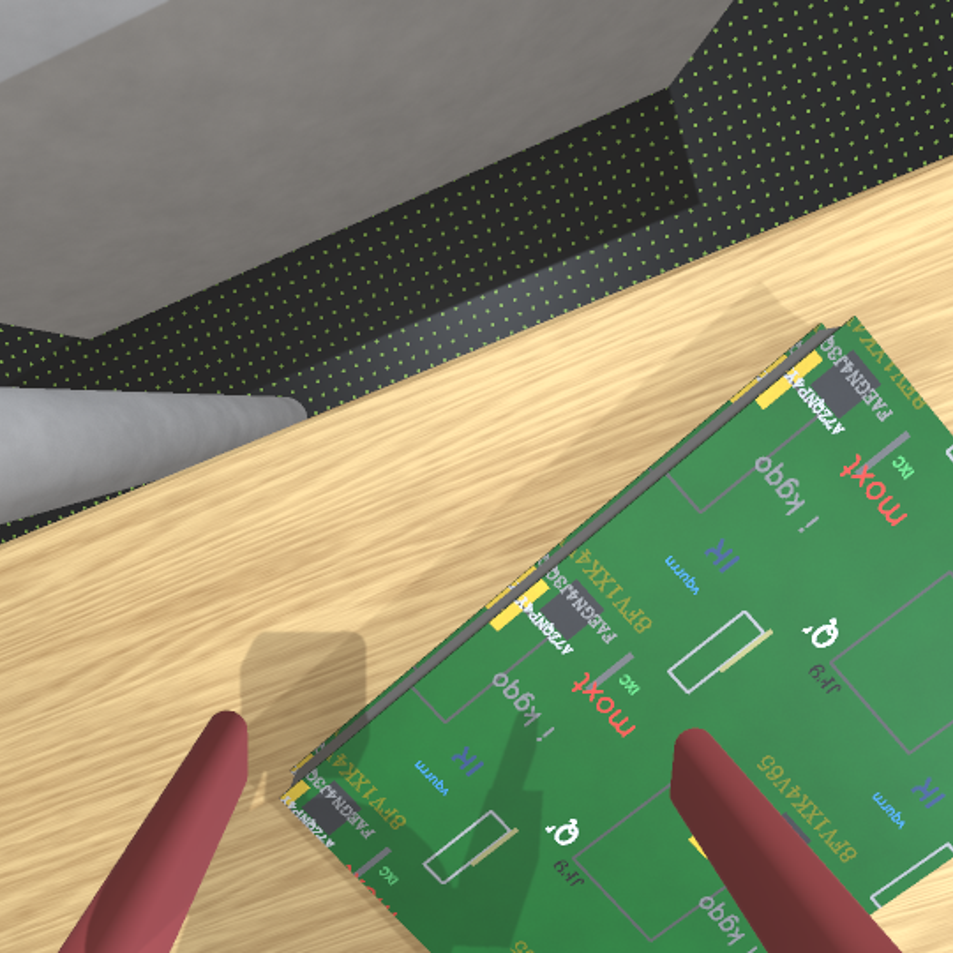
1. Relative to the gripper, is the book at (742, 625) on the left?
no
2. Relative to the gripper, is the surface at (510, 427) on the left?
no
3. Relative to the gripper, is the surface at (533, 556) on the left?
no
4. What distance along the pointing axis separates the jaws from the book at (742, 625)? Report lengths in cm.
8.4cm
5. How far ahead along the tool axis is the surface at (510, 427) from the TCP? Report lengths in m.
0.102m
